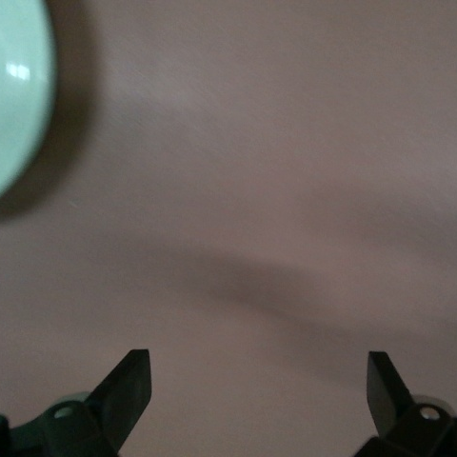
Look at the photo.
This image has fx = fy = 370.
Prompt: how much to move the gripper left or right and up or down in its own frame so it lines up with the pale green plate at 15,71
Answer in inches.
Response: 5.5 inches left / 5.8 inches up.

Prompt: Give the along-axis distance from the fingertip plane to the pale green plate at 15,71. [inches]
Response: 2.1 inches.

